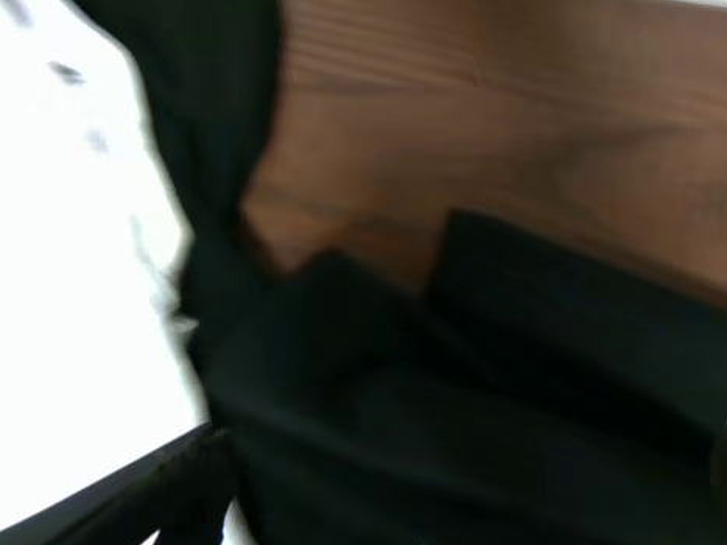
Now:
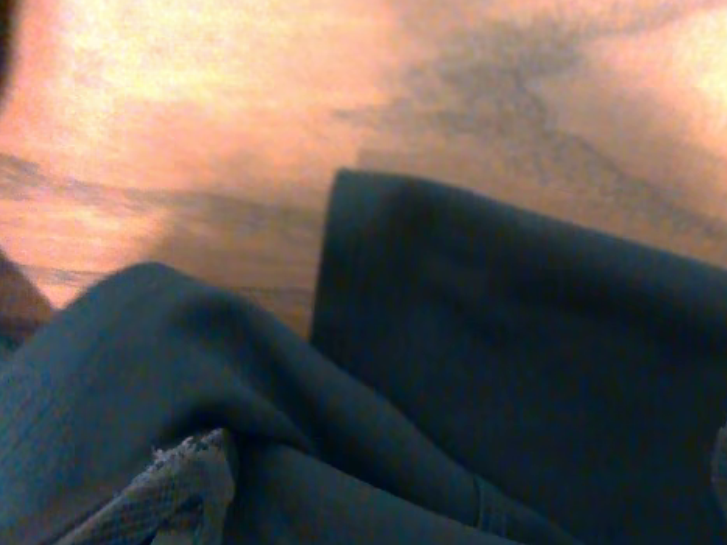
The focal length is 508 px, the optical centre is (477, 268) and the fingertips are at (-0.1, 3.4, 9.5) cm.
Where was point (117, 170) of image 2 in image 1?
[323, 196]
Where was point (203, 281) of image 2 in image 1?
[364, 263]
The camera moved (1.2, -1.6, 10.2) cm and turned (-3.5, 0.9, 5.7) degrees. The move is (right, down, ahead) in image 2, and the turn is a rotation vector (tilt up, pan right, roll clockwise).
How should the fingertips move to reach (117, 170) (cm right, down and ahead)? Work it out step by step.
In image 1: (323, 196)
Lens distortion: small
With the camera's turn undone = (323, 196) rotated by (3.5, -0.9, -5.7) degrees = (305, 180)
Disparity in x = 305 − 117 = 188 px
Pixels from centre = 305 − 477 = -172 px
Depth = (focal length × move right − pixels from centre × move ahead) / disparity = (508 × 1.2 − (-172) × 10.2) / 188 = (609.6 − (-1754.4)) / 188 = 2364 / 188 = 12.6 cm
Right of the camera ≈ -9.1 cm
Down from the camera ≈ -2.5 cm
Offset = (right, down, depth) − fingertips = (-9.1, -2.5, 12.6) − (-0.1, 3.4, 9.5) = (-9.0, -5.9, 3.1) cm
Would the fingertips close on that exact spot? no
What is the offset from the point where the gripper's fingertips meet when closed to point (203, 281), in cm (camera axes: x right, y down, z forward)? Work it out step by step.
In image 1: (364, 263)
Lens distortion: small
With the camera's turn undone = (364, 263) rotated by (3.5, -0.9, -5.7) degrees = (354, 244)
Disparity in x = 354 − 203 = 151 px
Pixels from centre = 354 − 477 = -123 px
Depth = (focal length × move right − pixels from centre × move ahead) / disparity = (508 × 1.2 − (-123) × 10.2) / 151 = (609.6 − (-1254.6)) / 151 = 1864.2 / 151 = 12.3 cm
Right of the camera = (x − centre x) × depth / focal length = (203 − 477) × 12.3 / 508 = -6.6 cm
Down from the camera = (y − centre y) × depth / focal length = (281 − 268) × 12.3 / 508 = 0.3 cm
Offset = (right, down, depth) − fingertips = (-6.6, 0.3, 12.3) − (-0.1, 3.4, 9.5) = (-6.5, -3.1, 2.8) cm
Would the fingertips close on that exact spot? no
